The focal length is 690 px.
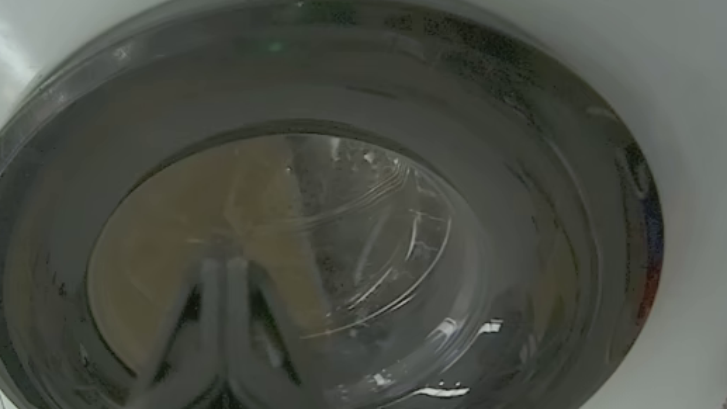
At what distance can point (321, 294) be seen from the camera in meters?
0.577

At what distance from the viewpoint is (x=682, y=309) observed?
0.596 metres

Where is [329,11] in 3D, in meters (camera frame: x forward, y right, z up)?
(0.363, -0.019, 0.098)

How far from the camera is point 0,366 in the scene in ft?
1.595

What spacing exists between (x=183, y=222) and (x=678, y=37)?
0.333 metres

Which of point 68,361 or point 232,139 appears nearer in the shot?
point 232,139

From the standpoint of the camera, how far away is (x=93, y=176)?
16.33 inches

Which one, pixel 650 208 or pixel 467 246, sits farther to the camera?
pixel 467 246

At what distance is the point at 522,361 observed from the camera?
22.29 inches

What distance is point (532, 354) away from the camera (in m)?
0.561

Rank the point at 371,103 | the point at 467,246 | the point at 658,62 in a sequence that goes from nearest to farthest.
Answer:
the point at 371,103, the point at 658,62, the point at 467,246

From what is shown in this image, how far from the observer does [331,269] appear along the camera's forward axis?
1.846 feet

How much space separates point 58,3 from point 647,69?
351mm

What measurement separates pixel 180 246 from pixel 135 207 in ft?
0.182

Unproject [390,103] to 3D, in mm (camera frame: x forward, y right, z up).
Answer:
(407, 13, 57)

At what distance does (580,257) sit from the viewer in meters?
0.491

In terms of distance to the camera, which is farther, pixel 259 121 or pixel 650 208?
pixel 650 208

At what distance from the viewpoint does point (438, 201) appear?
0.536 meters

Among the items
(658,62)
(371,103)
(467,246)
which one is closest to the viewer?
(371,103)

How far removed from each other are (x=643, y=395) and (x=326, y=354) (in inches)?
10.84

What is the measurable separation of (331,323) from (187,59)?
1.008ft

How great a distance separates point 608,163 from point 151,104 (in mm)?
269

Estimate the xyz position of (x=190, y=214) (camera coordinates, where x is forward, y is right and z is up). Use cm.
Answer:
(49.7, -12.6, -0.6)
